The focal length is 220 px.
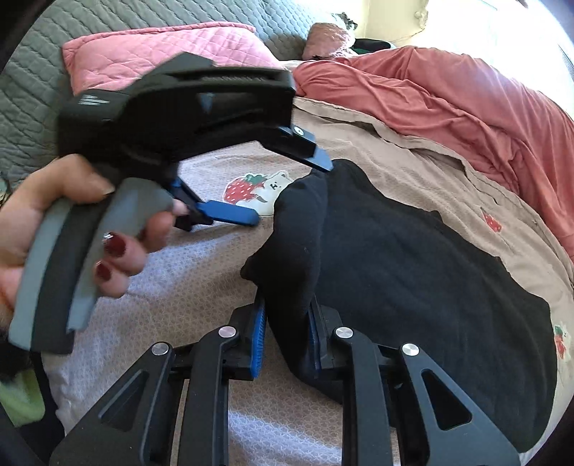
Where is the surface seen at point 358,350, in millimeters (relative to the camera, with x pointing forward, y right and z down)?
(64, 25, 39)

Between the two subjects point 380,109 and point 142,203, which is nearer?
point 142,203

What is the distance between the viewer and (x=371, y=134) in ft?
1.383

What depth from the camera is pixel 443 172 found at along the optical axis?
342 mm

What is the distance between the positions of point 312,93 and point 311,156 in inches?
22.09

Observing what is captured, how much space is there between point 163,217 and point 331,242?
12.2 centimetres

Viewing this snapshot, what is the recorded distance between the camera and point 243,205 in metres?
0.235

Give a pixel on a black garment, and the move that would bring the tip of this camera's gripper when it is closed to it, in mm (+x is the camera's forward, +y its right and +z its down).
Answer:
(413, 269), offset (31, 105, -9)

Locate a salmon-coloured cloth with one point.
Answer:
(466, 108)

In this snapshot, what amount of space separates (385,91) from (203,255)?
54.3 cm

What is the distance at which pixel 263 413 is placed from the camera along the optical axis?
9.8 cm

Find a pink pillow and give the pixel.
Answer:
(161,47)

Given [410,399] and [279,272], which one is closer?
[410,399]

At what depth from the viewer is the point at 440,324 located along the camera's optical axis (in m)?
0.125

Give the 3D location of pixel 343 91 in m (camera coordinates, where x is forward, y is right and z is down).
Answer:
(0.465, 0.150, -0.371)

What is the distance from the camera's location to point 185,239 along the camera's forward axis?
0.628ft

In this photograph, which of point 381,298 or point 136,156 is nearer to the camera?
point 136,156

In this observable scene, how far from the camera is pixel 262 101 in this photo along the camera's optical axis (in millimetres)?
86

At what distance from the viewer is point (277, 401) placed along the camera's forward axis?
0.342 ft

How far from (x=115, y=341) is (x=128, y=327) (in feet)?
0.055

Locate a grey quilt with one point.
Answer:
(36, 90)
